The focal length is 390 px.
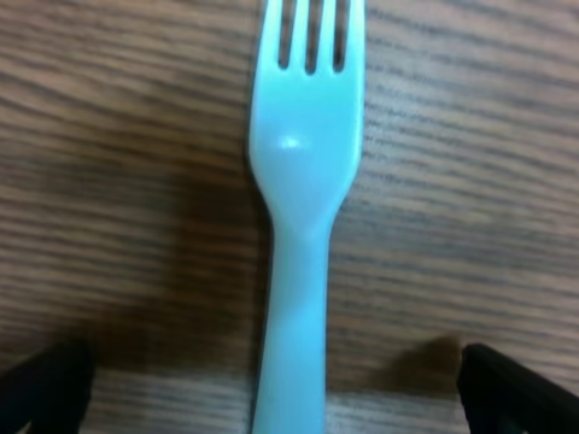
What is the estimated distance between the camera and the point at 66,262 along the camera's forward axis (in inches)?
3.63

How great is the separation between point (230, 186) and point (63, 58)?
4.8 cm

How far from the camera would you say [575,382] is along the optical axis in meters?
0.10

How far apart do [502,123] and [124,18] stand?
0.300 feet

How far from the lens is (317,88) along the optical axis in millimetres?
87

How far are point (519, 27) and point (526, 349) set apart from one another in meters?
0.08

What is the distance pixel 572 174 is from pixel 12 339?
143mm

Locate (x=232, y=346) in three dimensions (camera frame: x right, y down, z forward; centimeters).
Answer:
(-1.4, 3.2, 9.7)

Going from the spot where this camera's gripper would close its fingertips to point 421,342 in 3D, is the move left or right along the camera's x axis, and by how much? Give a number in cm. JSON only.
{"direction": "right", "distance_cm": 3.7}

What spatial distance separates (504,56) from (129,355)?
0.380 ft

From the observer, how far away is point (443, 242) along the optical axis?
0.10 meters

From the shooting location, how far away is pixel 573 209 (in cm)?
9.8

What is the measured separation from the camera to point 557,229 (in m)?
0.10

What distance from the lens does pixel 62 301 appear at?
0.09m

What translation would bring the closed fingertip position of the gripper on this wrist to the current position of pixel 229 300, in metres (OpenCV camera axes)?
(-0.011, -0.013, 0.001)

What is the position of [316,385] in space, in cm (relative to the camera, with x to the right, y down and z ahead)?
(0.6, 3.9, 9.0)

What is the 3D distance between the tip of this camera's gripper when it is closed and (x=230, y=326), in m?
0.01

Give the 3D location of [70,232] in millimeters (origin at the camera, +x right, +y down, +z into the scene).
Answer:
(-52, 4, 92)

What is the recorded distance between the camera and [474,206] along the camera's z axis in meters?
0.10

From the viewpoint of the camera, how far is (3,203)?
9.0 centimetres

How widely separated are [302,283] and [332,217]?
0.02m
